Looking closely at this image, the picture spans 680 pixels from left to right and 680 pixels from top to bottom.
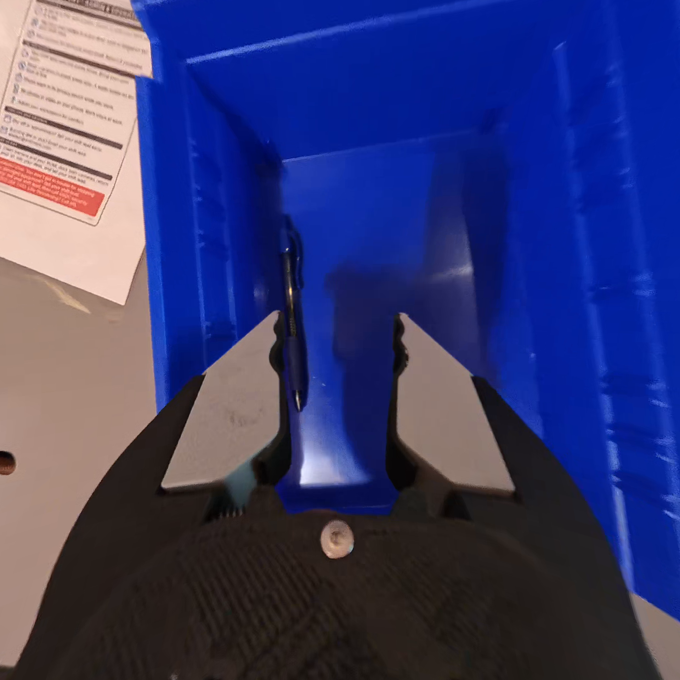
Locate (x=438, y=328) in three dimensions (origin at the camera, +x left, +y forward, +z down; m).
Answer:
(-0.071, 0.205, -0.008)

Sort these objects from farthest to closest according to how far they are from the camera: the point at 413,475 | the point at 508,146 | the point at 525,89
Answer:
the point at 508,146, the point at 525,89, the point at 413,475

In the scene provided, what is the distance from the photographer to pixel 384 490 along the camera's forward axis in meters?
0.207

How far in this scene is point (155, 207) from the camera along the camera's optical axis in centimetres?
12.1

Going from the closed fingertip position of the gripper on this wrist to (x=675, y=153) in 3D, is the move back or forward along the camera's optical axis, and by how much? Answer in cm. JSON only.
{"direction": "back", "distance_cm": 4.5}

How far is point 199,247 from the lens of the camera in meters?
0.144

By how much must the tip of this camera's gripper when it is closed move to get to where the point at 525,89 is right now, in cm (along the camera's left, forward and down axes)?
(-11.5, 2.3, -14.0)

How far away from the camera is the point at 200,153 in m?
0.152

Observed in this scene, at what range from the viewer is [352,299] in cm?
21.2

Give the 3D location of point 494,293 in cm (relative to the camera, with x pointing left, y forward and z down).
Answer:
(-10.9, 20.1, -3.3)

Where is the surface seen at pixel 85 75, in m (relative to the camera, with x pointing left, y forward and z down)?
(0.212, 0.237, -0.220)

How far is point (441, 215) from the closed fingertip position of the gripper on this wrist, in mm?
119

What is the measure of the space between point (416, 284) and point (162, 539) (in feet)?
0.637

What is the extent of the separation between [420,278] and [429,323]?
0.033m

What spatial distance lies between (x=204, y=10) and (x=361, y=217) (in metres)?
0.127

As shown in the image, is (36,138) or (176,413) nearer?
(176,413)

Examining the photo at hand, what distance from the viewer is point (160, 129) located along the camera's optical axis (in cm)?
12.7

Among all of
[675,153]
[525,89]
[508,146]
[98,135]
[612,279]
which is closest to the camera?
[675,153]

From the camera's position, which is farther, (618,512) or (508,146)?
(508,146)

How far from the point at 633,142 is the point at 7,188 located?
0.426 meters

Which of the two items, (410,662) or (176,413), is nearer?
(410,662)

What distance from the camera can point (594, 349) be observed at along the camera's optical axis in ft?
0.490

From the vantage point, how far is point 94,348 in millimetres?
234

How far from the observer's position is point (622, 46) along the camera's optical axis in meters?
0.122

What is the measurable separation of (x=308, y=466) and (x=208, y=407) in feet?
0.505

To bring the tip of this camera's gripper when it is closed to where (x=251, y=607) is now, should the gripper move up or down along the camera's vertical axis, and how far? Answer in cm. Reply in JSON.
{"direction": "down", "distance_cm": 5.4}

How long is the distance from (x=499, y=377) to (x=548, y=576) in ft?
0.559
